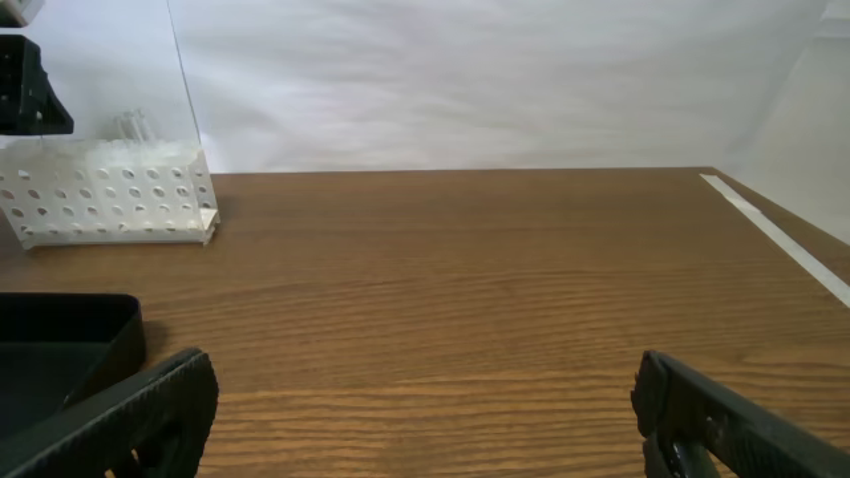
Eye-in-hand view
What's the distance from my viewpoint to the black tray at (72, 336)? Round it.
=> about 33 cm
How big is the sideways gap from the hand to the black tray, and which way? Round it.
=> left: 27 cm
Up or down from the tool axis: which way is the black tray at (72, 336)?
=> down
